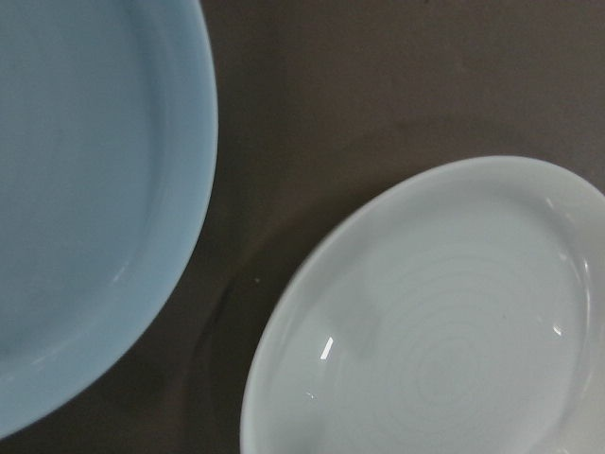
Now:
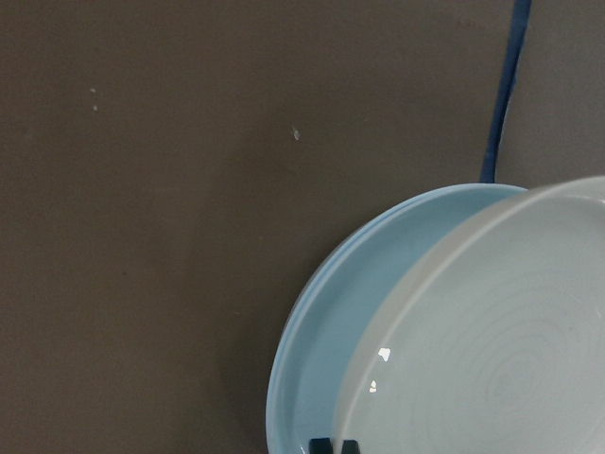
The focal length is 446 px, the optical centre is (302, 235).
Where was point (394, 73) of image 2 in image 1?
out of view
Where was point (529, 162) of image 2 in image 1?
out of view
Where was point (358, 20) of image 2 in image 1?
out of view
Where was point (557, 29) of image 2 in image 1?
out of view
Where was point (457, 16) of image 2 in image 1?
out of view
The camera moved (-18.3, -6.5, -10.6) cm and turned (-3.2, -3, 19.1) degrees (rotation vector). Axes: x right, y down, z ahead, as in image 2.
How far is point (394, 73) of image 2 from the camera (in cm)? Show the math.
In image 1: out of view, so can't triangulate
Estimated depth ≈ 19.3 cm
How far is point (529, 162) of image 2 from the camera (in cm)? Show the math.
In image 1: out of view, so can't triangulate
Estimated depth ≈ 22.7 cm
